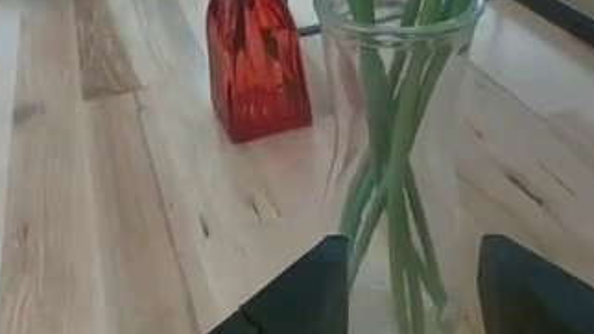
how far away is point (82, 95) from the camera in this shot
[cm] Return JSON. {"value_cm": 42.3}
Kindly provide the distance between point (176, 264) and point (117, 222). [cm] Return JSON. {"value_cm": 4.8}
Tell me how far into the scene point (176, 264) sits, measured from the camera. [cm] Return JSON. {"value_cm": 28.7}
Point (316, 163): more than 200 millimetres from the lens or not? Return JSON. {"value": true}
